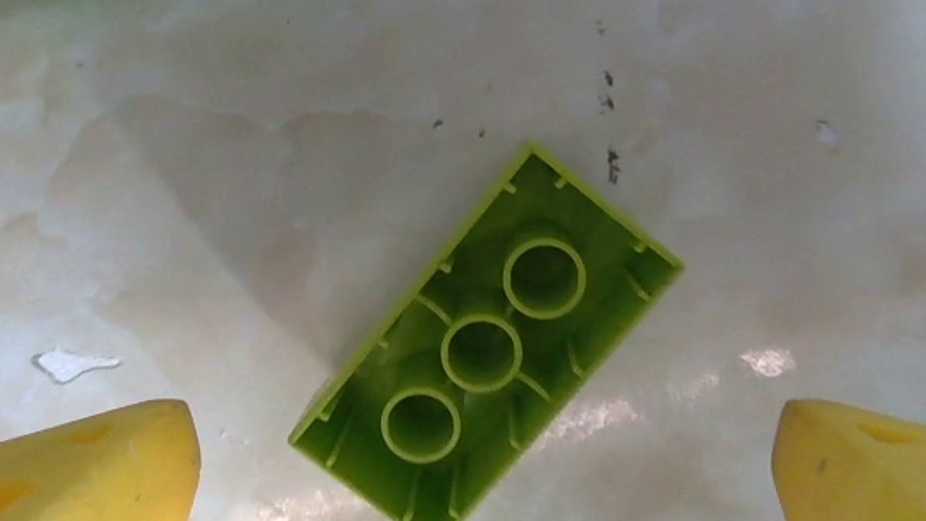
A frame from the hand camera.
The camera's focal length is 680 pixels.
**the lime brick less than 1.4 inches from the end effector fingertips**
yes

